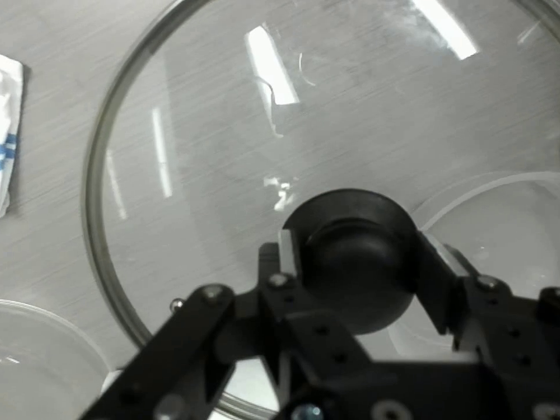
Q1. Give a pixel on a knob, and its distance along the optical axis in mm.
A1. 350,279, 154 mm

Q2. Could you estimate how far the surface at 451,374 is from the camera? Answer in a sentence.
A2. It's 93 mm away.

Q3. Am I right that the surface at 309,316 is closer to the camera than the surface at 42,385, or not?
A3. yes

